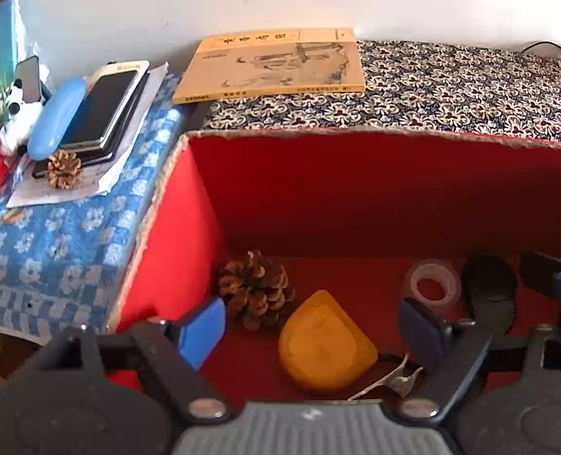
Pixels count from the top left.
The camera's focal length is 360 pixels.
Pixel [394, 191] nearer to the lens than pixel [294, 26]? yes
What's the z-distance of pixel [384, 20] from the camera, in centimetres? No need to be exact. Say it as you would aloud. forty-eight centimetres
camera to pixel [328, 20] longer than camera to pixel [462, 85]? yes
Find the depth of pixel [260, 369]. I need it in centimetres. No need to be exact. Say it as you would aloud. twenty-three centimetres
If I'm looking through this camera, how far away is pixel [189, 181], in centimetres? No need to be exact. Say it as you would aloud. twenty centimetres
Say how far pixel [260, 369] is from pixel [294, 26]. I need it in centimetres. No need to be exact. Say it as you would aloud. fifty centimetres
